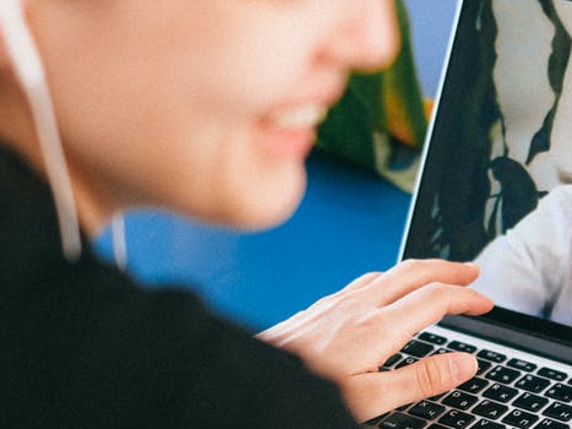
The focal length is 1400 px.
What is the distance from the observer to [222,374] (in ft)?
1.27

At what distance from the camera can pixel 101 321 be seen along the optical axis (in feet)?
1.30

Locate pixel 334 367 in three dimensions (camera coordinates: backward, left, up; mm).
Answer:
(-877, -30, -95)

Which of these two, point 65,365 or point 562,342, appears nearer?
point 65,365

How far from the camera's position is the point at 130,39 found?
43 cm

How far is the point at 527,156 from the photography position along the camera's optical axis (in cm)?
100

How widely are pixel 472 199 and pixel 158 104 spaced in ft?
1.98

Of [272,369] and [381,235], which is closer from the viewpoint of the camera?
[272,369]

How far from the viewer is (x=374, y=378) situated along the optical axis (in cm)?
87

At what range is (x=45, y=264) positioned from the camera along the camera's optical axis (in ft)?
1.36

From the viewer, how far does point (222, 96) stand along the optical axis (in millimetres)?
442

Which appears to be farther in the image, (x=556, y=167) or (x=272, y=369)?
(x=556, y=167)

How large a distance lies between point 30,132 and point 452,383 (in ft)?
1.57

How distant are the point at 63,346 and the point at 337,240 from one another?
78cm

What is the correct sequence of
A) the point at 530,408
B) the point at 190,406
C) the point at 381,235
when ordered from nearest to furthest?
the point at 190,406, the point at 530,408, the point at 381,235

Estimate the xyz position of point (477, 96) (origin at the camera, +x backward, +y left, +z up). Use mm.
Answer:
(-1027, -140, 87)

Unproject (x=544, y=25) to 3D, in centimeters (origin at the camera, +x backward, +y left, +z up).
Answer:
(-100, -18, 14)

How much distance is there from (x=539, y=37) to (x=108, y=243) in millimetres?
376

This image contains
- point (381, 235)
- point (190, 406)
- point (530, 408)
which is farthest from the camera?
point (381, 235)

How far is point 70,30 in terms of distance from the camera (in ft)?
1.43

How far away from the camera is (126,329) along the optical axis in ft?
1.30

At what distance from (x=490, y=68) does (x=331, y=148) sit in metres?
0.31

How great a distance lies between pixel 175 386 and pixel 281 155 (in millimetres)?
113
